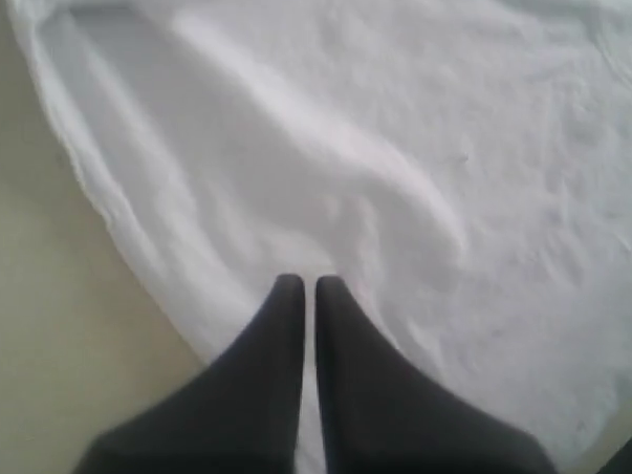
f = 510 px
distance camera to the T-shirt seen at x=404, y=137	29 centimetres
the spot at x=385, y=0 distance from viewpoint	29 centimetres
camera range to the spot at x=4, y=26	22 centimetres
